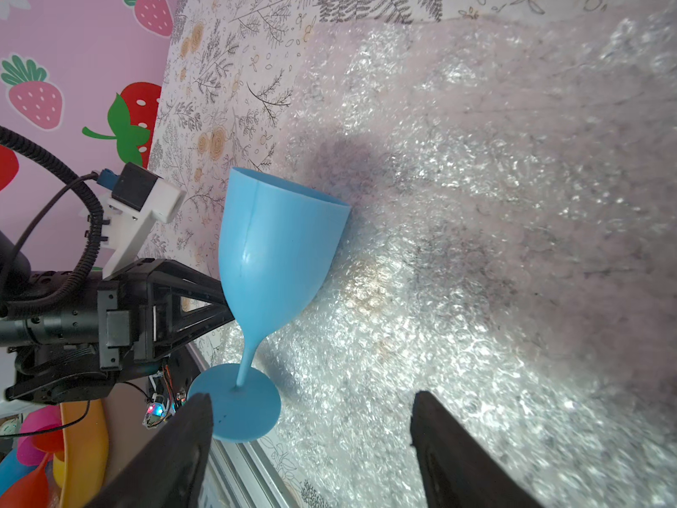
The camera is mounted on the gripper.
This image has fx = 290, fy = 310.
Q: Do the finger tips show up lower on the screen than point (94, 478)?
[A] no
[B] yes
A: A
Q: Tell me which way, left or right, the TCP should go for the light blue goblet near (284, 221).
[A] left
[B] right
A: A
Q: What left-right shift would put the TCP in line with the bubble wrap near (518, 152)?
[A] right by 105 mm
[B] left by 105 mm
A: A
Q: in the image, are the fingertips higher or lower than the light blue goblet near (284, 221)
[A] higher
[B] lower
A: B
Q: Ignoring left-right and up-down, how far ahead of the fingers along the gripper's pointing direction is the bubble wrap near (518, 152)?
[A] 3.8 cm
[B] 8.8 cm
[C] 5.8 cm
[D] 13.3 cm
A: B
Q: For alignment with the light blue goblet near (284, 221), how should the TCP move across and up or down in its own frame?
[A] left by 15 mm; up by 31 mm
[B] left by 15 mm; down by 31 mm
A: A
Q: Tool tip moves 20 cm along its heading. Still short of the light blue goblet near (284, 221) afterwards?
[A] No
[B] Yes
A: A
